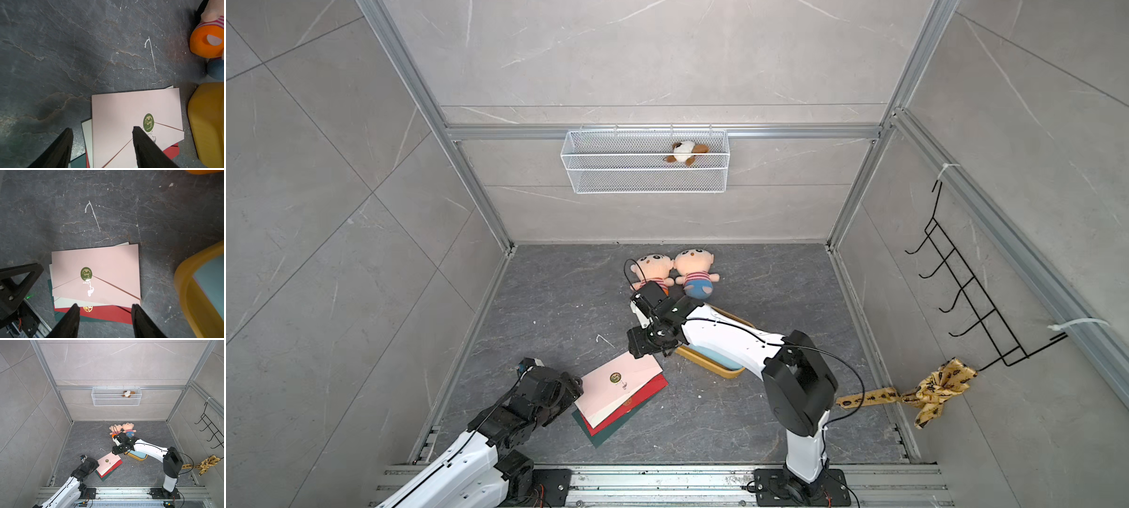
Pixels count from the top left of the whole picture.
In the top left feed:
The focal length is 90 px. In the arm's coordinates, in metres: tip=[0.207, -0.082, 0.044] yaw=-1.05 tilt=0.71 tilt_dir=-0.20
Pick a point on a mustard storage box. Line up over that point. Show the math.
Mustard storage box: at (207, 119)
Going straight down, the gripper lands at: (89, 121)
Offset right in the picture ≈ 0.267 m
Offset up in the picture ≈ -0.030 m, after correcting for the viewing angle (in raw pixels, the point is above the landing spot)
Picture right, in the arm's axes = (cos(yaw), sin(yaw)) = (cos(-1.05), sin(-1.05)) = (0.498, -0.867)
Picture up, in the arm's axes = (-sin(yaw), cos(yaw)) = (0.867, 0.498)
Move = offset right × picture right + offset up × picture up = 0.267 × (0.498, -0.867) + (-0.030) × (0.867, 0.498) = (0.107, -0.246) m
New position = tip + move = (0.207, -0.082) + (0.107, -0.246) = (0.314, -0.328) m
Distance to move = √(0.107² + (-0.246)²) = 0.268 m
Lined up to begin with (within 0.02 m)? 0.268 ≥ 0.02, so no
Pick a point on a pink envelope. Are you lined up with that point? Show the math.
Pink envelope: at (128, 110)
Going straight down, the gripper lands at: (89, 121)
Offset right in the picture ≈ 0.069 m
Offset up in the picture ≈ 0.004 m
Picture right, in the arm's axes = (cos(yaw), sin(yaw)) = (cos(-1.05), sin(-1.05)) = (0.498, -0.867)
Picture up, in the arm's axes = (-sin(yaw), cos(yaw)) = (0.867, 0.498)
Move = offset right × picture right + offset up × picture up = 0.069 × (0.498, -0.867) + 0.004 × (0.867, 0.498) = (0.038, -0.058) m
New position = tip + move = (0.207, -0.082) + (0.038, -0.058) = (0.245, -0.140) m
Distance to move = √(0.038² + (-0.058)²) = 0.069 m
Lined up (within 0.02 m)? 0.069 ≥ 0.02, so no
